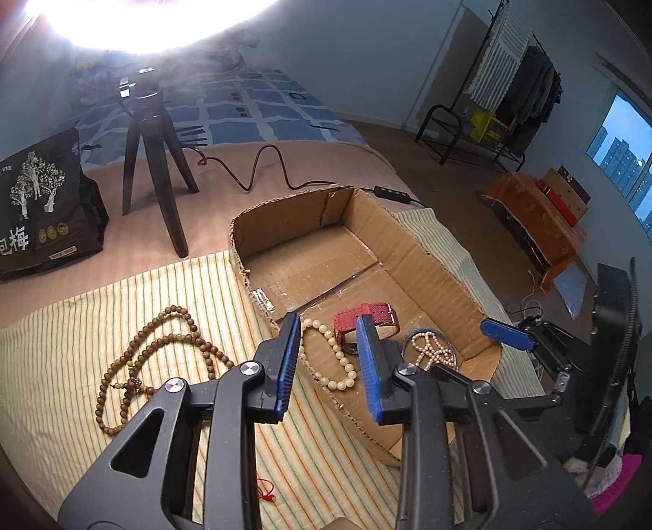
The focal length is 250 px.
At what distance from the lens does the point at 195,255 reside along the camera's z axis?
0.833 ft

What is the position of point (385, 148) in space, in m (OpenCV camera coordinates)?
(0.373, -0.690, 1.459)

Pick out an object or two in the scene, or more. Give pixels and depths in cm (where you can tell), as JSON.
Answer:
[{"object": "red string charm", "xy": [267, 489]}, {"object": "cream bead bracelet", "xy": [330, 359]}, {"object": "black snack bag", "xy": [41, 204]}, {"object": "brown bead necklace", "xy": [152, 344]}, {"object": "black tripod", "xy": [151, 163], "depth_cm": 18.9}, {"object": "pearl necklace", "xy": [432, 349]}]

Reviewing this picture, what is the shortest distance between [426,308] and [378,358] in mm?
208

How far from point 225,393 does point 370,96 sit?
1923 millimetres

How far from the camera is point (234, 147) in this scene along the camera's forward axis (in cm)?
40.8

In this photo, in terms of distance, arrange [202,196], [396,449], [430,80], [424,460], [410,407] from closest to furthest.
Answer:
[424,460]
[410,407]
[396,449]
[202,196]
[430,80]

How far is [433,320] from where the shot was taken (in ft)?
0.880

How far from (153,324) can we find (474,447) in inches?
9.60

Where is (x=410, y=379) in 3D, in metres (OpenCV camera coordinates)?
(0.028, 0.041, 0.074)

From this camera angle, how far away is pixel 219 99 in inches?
23.83

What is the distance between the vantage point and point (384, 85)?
4.832ft

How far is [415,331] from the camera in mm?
247

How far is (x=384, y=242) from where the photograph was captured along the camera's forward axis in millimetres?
293

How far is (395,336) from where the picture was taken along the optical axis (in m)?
0.243

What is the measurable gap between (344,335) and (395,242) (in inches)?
4.97

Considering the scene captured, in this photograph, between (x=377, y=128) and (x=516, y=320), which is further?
(x=377, y=128)
